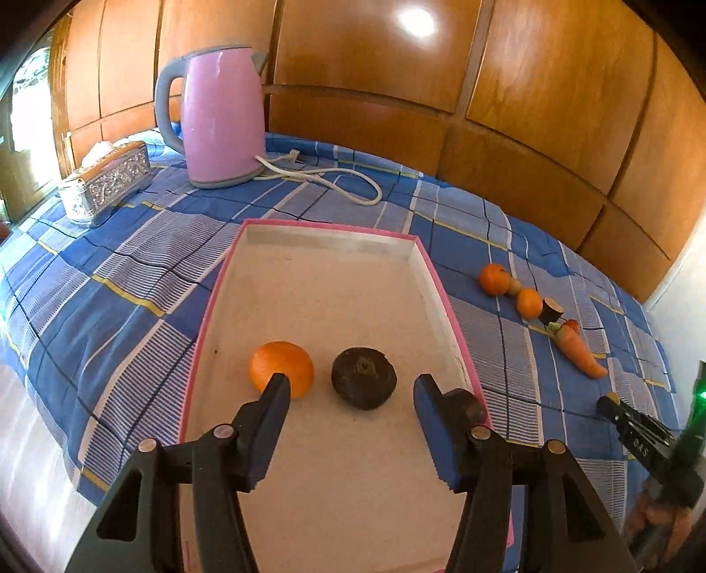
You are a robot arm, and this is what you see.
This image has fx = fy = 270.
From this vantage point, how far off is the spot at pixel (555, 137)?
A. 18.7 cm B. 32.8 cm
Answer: B. 32.8 cm
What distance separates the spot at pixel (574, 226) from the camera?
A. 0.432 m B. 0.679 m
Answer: A. 0.432 m
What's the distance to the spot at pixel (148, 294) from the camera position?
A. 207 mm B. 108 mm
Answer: A. 207 mm
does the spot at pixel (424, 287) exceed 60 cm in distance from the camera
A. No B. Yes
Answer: A. No
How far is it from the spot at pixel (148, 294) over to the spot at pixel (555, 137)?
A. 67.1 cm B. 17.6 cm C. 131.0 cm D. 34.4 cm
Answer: A. 67.1 cm
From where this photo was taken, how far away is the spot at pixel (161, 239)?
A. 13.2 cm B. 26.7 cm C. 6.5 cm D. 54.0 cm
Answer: B. 26.7 cm
